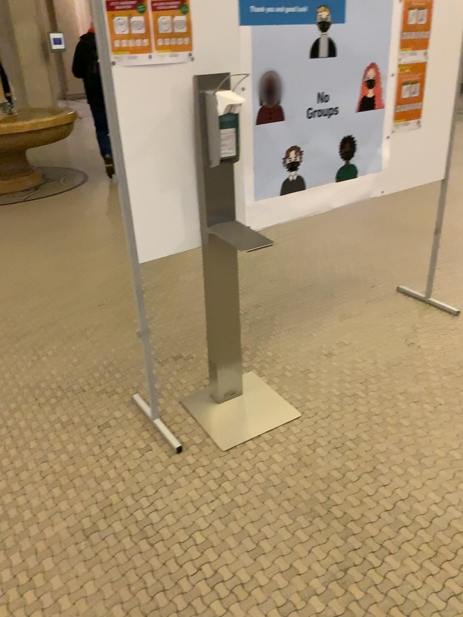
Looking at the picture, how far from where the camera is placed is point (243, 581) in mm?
1529

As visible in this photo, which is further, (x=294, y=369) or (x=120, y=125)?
(x=294, y=369)

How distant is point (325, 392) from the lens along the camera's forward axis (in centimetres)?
235

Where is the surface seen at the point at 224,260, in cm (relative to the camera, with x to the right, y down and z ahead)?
(-2, -17, 205)

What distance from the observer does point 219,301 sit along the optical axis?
2102 mm

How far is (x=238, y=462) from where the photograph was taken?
1966mm

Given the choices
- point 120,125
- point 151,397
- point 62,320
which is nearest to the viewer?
point 120,125

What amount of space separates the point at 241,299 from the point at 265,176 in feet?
4.20

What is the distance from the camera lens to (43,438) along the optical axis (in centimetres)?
213

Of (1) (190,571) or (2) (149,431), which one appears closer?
(1) (190,571)

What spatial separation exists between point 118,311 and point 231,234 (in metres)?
1.41

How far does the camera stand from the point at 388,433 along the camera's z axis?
208cm

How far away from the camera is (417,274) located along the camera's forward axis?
346 centimetres

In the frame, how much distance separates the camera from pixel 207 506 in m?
1.78

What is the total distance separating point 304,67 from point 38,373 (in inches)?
74.1

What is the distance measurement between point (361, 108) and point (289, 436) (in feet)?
4.76

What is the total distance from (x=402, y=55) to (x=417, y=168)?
56 centimetres

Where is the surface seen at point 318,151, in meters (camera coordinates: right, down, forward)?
(0.38, -0.64, 2.19)

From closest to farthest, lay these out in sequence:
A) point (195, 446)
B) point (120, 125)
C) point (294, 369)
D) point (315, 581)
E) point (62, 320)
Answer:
point (315, 581), point (120, 125), point (195, 446), point (294, 369), point (62, 320)

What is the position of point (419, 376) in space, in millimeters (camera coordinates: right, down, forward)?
(893, 351, 2416)

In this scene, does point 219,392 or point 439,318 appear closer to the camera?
point 219,392

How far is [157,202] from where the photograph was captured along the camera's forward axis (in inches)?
72.1

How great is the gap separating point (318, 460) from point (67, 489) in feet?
3.09
